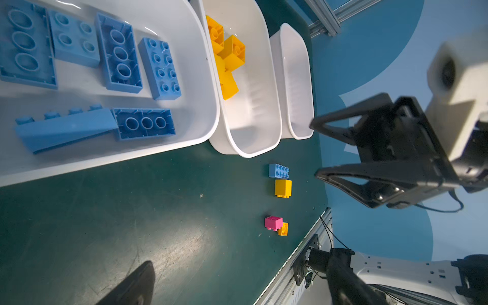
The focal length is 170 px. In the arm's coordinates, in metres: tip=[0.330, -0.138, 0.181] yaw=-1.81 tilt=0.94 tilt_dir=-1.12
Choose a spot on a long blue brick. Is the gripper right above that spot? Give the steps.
Long blue brick: pixel (156, 57)
Spot straight below the gripper: (136, 217)
Offset right in the picture ≈ 0.008 m
Offset up in the picture ≈ 0.185 m
Picture right, in the arm's axes = (cos(yaw), sin(yaw)) = (cos(-1.81), sin(-1.81)) = (-0.237, -0.972)
Picture up, in the arm's axes = (-sin(yaw), cos(yaw)) = (0.972, -0.237)
Move = offset right * picture right + offset up * picture up = 0.008 * (-0.237, -0.972) + 0.185 * (0.972, -0.237) = (0.178, -0.052) m
Goal = tip + move = (0.330, -0.138) + (0.178, -0.052) = (0.508, -0.190) m
Distance to move = sqrt(0.178^2 + (-0.052)^2) = 0.185 m
Lined up (within 0.02 m)? 0.185 >= 0.02, so no
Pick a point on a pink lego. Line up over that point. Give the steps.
Pink lego: pixel (273, 223)
Spot straight below the gripper: (136, 217)
Offset right in the picture ≈ 0.275 m
Offset up in the picture ≈ -0.053 m
Picture right, in the arm's axes = (cos(yaw), sin(yaw)) = (cos(-1.81), sin(-1.81)) = (-0.237, -0.972)
Picture up, in the arm's axes = (-sin(yaw), cos(yaw)) = (0.972, -0.237)
Move = offset right * picture right + offset up * picture up = 0.275 * (-0.237, -0.972) + (-0.053) * (0.972, -0.237) = (-0.117, -0.255) m
Goal = tip + move = (0.330, -0.138) + (-0.117, -0.255) = (0.213, -0.393) m
Distance to move = sqrt((-0.117)^2 + (-0.255)^2) = 0.281 m
Lined up before the move (within 0.02 m)? 0.281 >= 0.02, so no
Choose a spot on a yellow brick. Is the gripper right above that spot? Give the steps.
Yellow brick: pixel (285, 232)
Spot straight below the gripper: (136, 217)
Offset right in the picture ≈ 0.356 m
Offset up in the picture ≈ -0.093 m
Picture right, in the arm's axes = (cos(yaw), sin(yaw)) = (cos(-1.81), sin(-1.81)) = (-0.237, -0.972)
Picture up, in the arm's axes = (-sin(yaw), cos(yaw)) = (0.972, -0.237)
Move = offset right * picture right + offset up * picture up = 0.356 * (-0.237, -0.972) + (-0.093) * (0.972, -0.237) = (-0.175, -0.324) m
Goal = tip + move = (0.330, -0.138) + (-0.175, -0.324) = (0.155, -0.462) m
Distance to move = sqrt((-0.175)^2 + (-0.324)^2) = 0.368 m
Lined up (within 0.02 m)? 0.368 >= 0.02, so no
